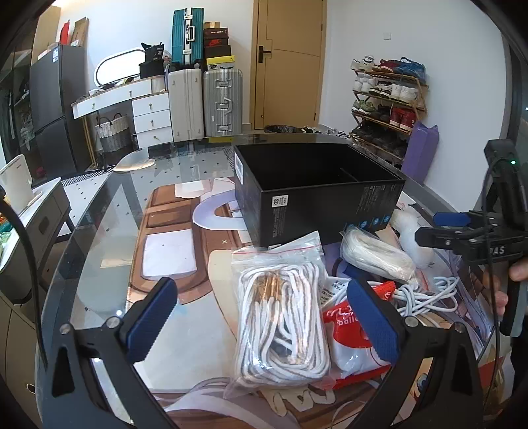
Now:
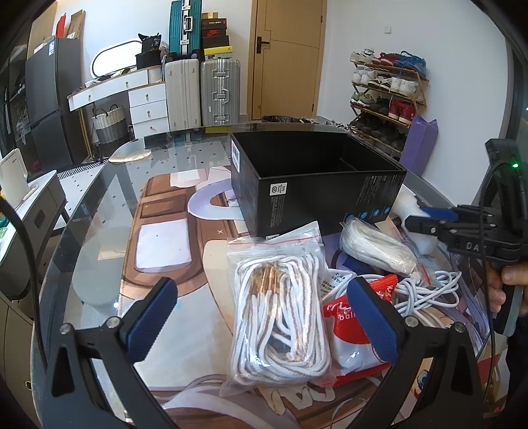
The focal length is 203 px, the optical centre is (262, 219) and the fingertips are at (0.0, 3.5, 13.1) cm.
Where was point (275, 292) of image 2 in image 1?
[277, 299]
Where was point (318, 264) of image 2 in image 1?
[318, 272]
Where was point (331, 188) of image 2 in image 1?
[331, 200]
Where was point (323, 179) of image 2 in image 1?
[323, 190]
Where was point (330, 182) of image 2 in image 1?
[330, 195]
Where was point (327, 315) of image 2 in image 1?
[326, 321]
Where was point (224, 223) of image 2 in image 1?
[228, 233]
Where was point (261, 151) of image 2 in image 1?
[264, 164]
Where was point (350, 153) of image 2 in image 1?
[351, 163]
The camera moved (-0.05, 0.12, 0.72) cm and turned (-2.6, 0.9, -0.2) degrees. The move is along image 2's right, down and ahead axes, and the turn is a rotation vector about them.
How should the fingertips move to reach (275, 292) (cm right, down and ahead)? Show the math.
Match in image 1: (277, 299)
Lens distortion: small
Corrected for the turn = (277, 299) rotated by (2.6, -0.9, 0.2) degrees = (273, 289)
Shift in y = 289 − 292 = -3 px, too small to triangulate
Estimated depth ≈ 12.3 cm
Right of the camera ≈ 0.8 cm
Down from the camera ≈ 4.6 cm
From the fingertips = (right, down, depth) − fingertips = (0.8, 4.6, 12.3) − (0.0, 3.5, 13.1) = (0.8, 1.1, -0.8) cm
Between the fingers? yes
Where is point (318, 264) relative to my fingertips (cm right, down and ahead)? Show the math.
Match in image 1: (318, 272)
Lens distortion: small
Corrected for the turn = (318, 272) rotated by (2.6, -0.9, 0.2) degrees = (314, 262)
Shift in x = 314 − 318 = -4 px, too small to triangulate
Estimated depth ≈ 14.0 cm
Right of the camera ≈ 4.0 cm
Down from the camera ≈ 3.3 cm
From the fingertips = (right, down, depth) − fingertips = (4.0, 3.3, 14.0) − (0.0, 3.5, 13.1) = (4.0, -0.2, 0.9) cm
Between the fingers? maybe
